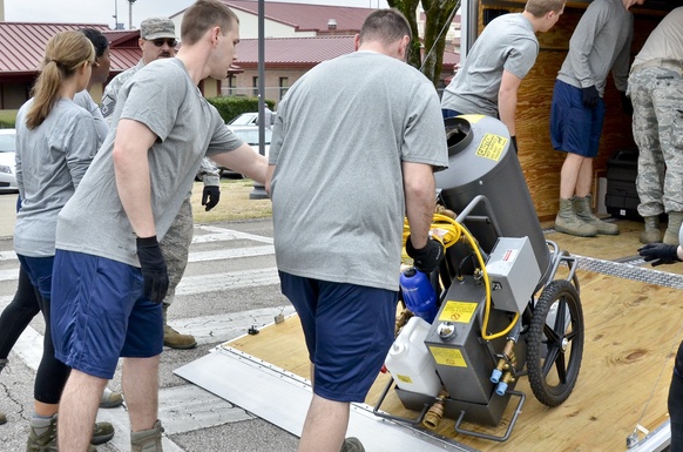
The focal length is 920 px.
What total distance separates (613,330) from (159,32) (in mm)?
3102

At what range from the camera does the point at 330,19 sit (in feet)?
204

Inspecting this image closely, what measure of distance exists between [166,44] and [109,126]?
153 centimetres

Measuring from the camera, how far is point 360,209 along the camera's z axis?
333cm

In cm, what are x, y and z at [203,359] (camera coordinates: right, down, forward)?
(-84, 81, 559)

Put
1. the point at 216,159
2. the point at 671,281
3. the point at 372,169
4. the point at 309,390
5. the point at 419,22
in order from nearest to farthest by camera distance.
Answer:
1. the point at 372,169
2. the point at 216,159
3. the point at 309,390
4. the point at 671,281
5. the point at 419,22

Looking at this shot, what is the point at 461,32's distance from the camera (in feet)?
22.0

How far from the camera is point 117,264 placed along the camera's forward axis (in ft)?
11.2

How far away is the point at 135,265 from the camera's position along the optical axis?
3.45 meters

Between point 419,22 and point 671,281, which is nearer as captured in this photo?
point 671,281

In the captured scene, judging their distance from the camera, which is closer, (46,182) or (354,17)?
(46,182)

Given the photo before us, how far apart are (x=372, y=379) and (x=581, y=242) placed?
3942 mm

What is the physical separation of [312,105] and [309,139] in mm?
127

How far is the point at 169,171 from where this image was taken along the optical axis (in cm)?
348

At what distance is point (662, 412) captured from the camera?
4.30m

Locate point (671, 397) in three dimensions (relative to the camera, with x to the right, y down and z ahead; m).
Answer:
(1.22, 0.63, 3.41)

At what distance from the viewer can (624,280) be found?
19.4ft

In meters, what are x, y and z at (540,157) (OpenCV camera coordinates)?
(1.62, -0.55, 7.50)

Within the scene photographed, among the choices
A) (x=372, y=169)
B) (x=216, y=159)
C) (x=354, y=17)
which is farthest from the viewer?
(x=354, y=17)

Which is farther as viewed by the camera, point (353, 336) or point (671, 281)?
point (671, 281)

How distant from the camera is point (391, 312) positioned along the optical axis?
3464 mm

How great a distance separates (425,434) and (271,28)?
58226 millimetres

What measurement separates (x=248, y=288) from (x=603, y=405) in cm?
419
